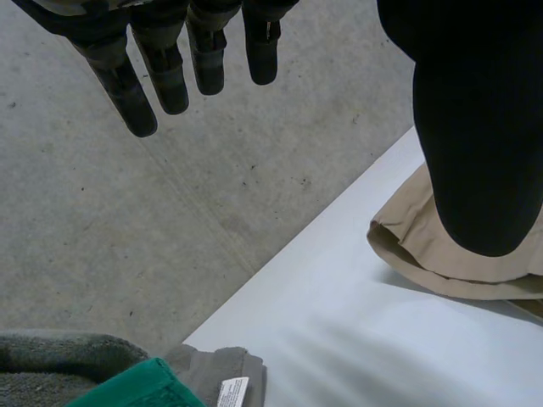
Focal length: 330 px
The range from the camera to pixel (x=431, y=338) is 9.2 in.
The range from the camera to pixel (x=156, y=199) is 23.9 in.
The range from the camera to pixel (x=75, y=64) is 22.8 in.
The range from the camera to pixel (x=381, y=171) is 26.7 in.
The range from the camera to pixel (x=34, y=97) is 21.7 in.
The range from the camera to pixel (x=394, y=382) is 8.8 in.
